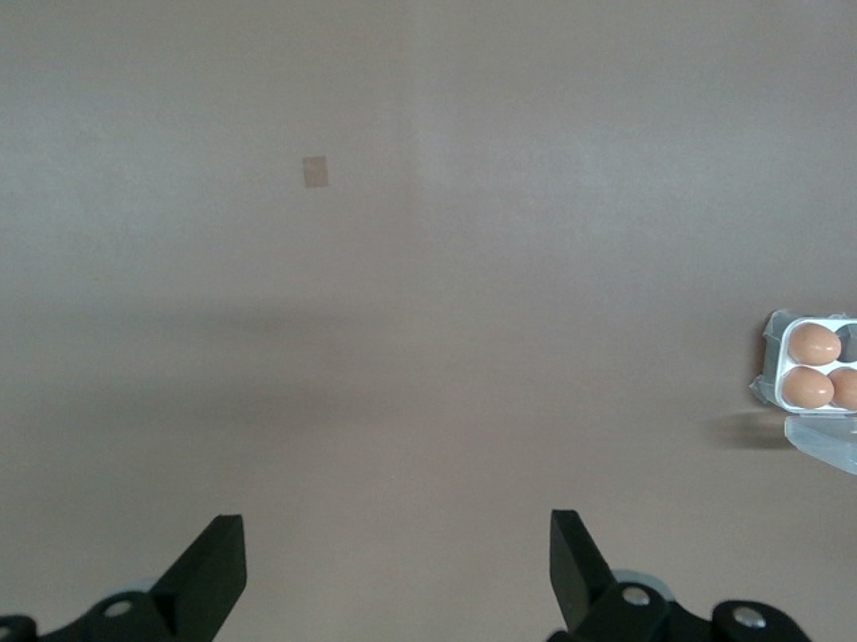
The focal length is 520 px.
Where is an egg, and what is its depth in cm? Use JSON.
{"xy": [813, 344], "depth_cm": 50.3}
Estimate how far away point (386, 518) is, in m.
0.578
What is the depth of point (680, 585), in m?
0.598
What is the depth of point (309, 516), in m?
0.576
